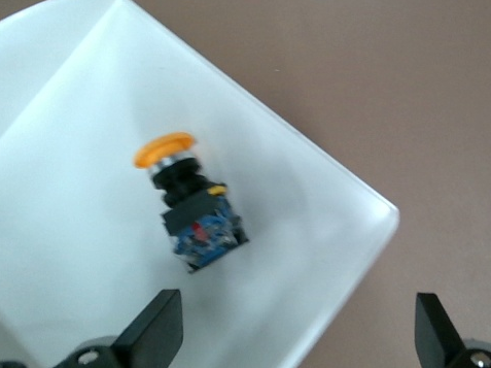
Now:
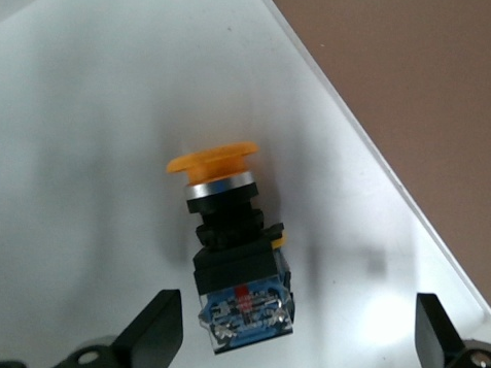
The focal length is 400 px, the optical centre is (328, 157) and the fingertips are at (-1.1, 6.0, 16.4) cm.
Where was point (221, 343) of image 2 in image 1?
[192, 266]
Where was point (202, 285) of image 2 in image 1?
[170, 230]
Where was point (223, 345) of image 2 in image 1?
[194, 267]
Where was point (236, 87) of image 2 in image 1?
[174, 103]
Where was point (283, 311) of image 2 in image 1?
[227, 234]
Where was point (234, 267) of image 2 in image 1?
[187, 212]
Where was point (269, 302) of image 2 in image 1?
[216, 230]
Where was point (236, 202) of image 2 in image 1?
[180, 171]
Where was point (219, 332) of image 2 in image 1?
[188, 259]
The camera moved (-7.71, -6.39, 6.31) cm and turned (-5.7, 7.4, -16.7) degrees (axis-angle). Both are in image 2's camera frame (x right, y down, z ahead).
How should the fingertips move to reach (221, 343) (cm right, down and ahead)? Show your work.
In image 1: (192, 266)
Lens distortion: small
Without the rotation = (192, 266) rotated by (5.7, -7.4, 16.7) degrees = (114, 177)
Parallax in y = 177 - 343 = -166 px
Pixels from centre = 177 - 157 = 20 px
Depth = (focal length * move down - pixels from centre * move ahead) / parallax = (400 * (-6.39) - 20 * 6.31) / (-166) = (-2556 - 126.2) / (-166) = -2682.2 / (-166) = 16.2 cm
Right of the camera = (x - centre x) * depth / focal length = (221 - 328) * 16.2 / 400 = -4.3 cm
Down from the camera = (y - centre y) * depth / focal length = (343 - 157) * 16.2 / 400 = 7.5 cm
Offset = (right, down, depth) - fingertips = (-4.3, 7.5, 16.2) - (-1.1, 6.0, 16.4) = (-3.2, 1.5, -0.2) cm
Between the fingers? maybe
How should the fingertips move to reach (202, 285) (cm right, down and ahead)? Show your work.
In image 1: (170, 230)
Lens distortion: small
Without the rotation = (170, 230) rotated by (5.7, -7.4, 16.7) degrees = (99, 135)
Parallax in y = 135 - 285 = -150 px
Pixels from centre = 135 - 157 = -22 px
Depth = (focal length * move down - pixels from centre * move ahead) / parallax = (400 * (-6.39) - (-22) * 6.31) / (-150) = (-2556 - (-138.82)) / (-150) = -2417.18 / (-150) = 16.1 cm
Right of the camera = (x - centre x) * depth / focal length = (202 - 328) * 16.1 / 400 = -5.1 cm
Down from the camera = (y - centre y) * depth / focal length = (285 - 157) * 16.1 / 400 = 5.2 cm
Offset = (right, down, depth) - fingertips = (-5.1, 5.2, 16.1) - (-1.1, 6.0, 16.4) = (-4.0, -0.8, -0.3) cm
Between the fingers? maybe
